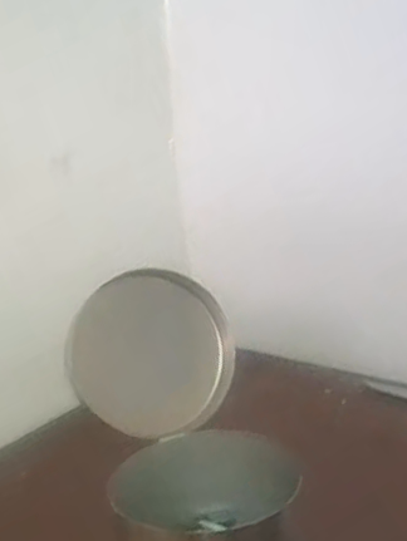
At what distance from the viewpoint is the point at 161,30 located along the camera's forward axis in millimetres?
1066

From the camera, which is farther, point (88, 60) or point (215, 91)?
point (215, 91)

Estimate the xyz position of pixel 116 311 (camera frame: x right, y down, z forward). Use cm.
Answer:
(-7.7, 3.7, 65.8)

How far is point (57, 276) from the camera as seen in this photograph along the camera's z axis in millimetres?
1003

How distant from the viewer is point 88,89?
1012 millimetres

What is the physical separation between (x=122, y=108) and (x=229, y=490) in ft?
1.89

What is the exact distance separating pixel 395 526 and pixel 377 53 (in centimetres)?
112.1

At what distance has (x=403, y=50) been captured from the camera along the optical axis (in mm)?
1593

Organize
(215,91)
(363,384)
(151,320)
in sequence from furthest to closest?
1. (215,91)
2. (363,384)
3. (151,320)

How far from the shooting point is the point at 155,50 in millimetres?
1065

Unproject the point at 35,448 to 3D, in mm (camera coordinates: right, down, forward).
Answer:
(-197, 209, 850)

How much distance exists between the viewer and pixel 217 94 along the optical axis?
1.83 metres

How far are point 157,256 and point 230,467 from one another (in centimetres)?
48.1

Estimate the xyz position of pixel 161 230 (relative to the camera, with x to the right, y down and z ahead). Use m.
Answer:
(-0.062, -0.057, 1.100)

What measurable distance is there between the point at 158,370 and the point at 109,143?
0.46 meters

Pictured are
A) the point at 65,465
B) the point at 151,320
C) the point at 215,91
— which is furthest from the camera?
the point at 215,91

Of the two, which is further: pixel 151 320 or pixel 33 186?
pixel 33 186

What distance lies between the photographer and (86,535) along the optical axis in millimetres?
855

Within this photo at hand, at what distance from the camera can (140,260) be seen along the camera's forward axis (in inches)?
42.91

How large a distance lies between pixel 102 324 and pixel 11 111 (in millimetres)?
405

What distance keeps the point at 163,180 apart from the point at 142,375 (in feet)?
1.61

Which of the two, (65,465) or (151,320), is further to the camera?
(65,465)

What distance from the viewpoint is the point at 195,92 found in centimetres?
185.3
